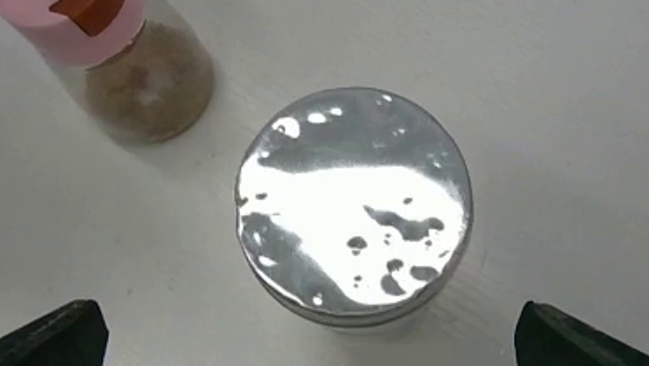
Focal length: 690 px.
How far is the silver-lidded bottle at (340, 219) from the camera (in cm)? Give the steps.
Real span: about 5.5 cm
Endpoints: (268, 292), (437, 123)
Apparent span = sqrt((437 - 268)^2 + (292 - 123)^2) = 239 px
Distance = focal length * real span / apparent span = 690 * 5.5 / 239 = 15.9 cm
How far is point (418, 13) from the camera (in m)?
0.33
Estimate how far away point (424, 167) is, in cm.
15.9
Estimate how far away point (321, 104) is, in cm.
16.5
